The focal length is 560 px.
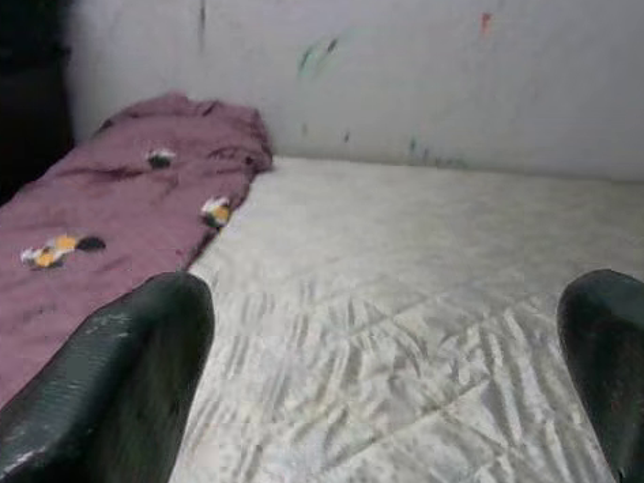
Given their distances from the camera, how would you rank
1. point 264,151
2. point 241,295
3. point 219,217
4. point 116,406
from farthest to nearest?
point 264,151
point 219,217
point 241,295
point 116,406

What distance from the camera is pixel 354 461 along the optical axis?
577 mm

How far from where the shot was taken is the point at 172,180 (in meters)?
1.24

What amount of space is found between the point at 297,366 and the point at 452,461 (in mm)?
233

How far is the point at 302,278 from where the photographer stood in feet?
3.06

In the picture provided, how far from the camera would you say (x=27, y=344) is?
2.340 ft

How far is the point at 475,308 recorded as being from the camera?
0.86 metres

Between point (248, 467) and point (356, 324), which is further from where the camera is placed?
point (356, 324)

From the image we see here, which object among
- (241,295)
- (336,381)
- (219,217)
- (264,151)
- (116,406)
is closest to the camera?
(116,406)

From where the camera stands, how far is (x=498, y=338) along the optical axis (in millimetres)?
788

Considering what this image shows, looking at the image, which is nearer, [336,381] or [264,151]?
[336,381]

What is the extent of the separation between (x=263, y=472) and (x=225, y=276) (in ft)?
1.38

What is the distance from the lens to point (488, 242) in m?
1.08

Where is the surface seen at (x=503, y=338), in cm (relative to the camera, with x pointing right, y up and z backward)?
(26.3, -14.1, -78.8)

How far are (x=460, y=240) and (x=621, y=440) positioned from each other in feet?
3.41

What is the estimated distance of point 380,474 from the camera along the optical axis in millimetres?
562

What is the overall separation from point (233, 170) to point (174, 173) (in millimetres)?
132

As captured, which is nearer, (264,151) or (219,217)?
(219,217)

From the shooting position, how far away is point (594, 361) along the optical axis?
0.09 meters

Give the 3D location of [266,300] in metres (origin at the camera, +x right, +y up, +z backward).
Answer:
(-0.085, -0.091, -0.864)

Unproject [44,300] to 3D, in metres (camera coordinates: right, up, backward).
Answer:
(-0.398, -0.085, -0.818)

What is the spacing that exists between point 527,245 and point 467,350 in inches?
15.78

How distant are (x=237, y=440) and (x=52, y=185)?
0.82 meters
